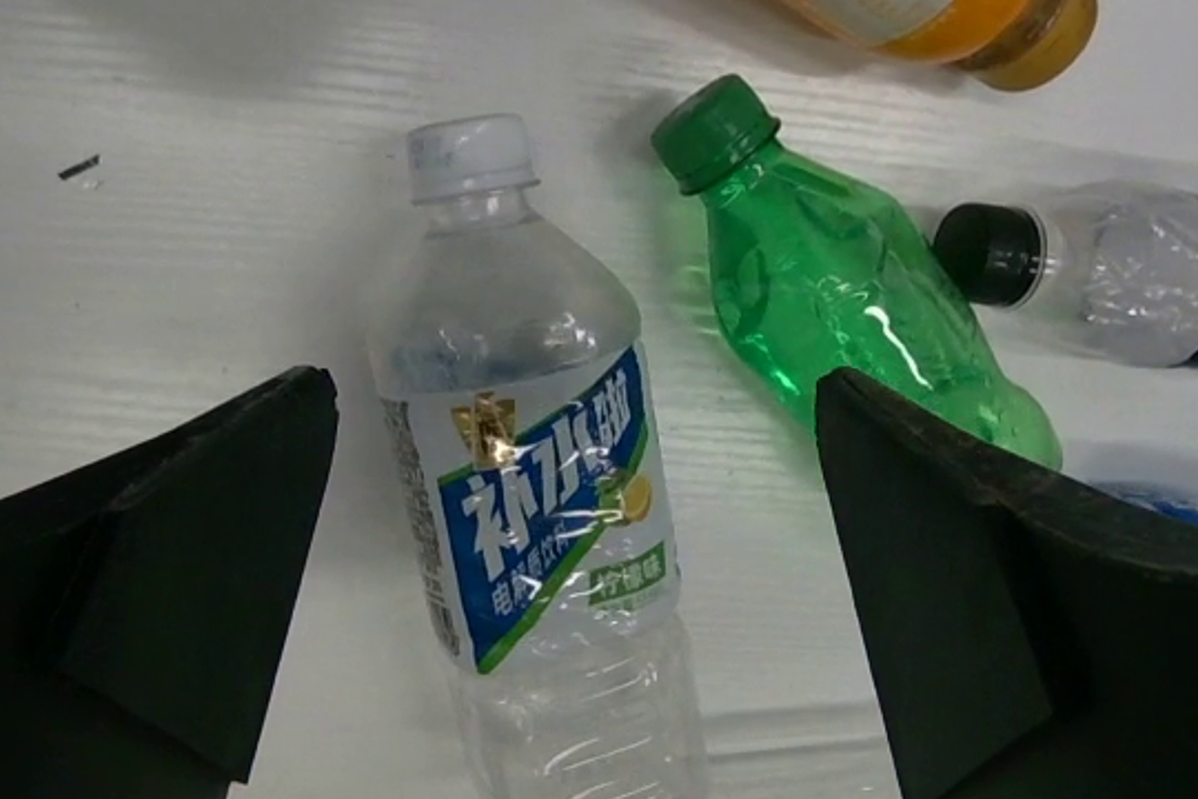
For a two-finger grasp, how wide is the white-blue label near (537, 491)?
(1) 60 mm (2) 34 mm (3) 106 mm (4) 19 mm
(1)
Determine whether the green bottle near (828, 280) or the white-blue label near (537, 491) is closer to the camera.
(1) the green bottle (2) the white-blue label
(2)
